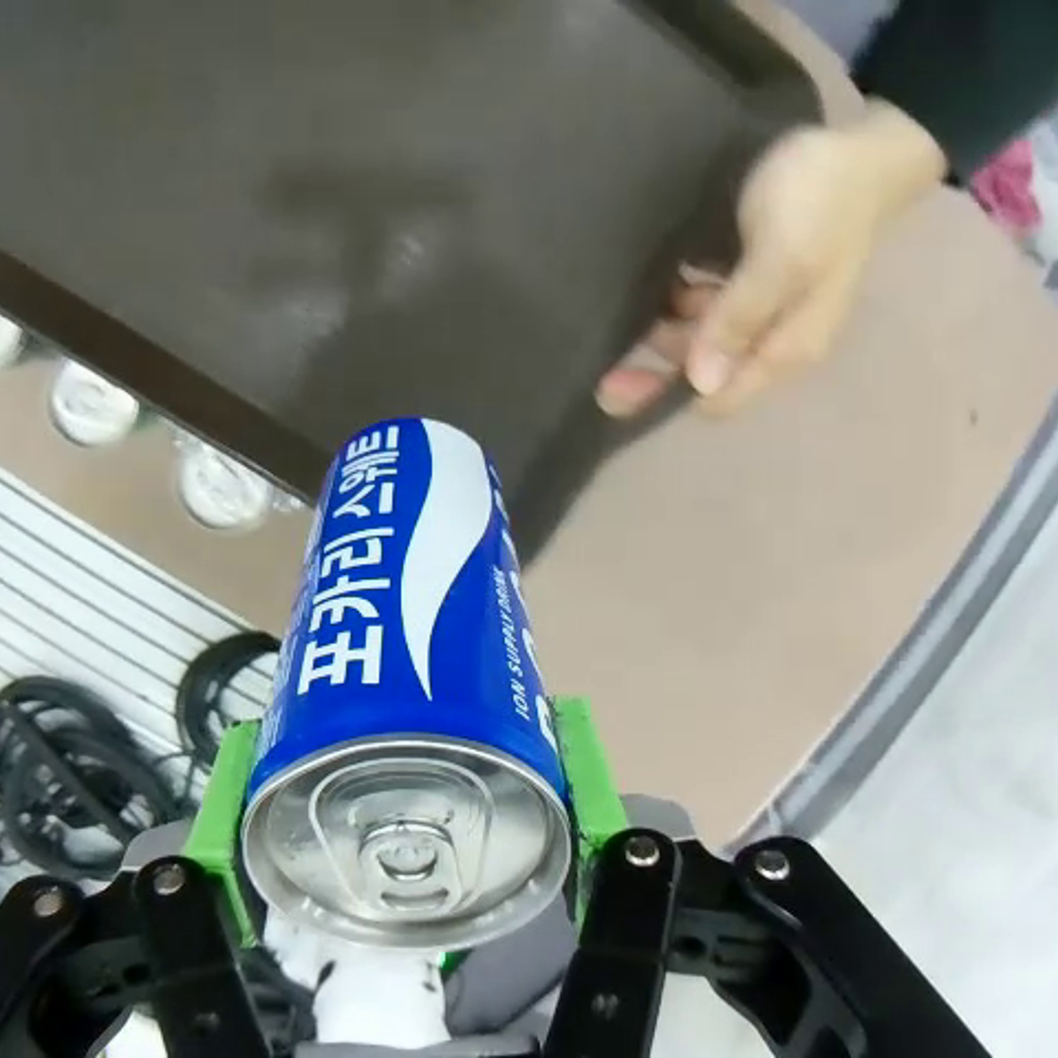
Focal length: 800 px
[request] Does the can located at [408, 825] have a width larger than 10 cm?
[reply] no
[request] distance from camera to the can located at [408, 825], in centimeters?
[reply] 11.7 cm from the camera.
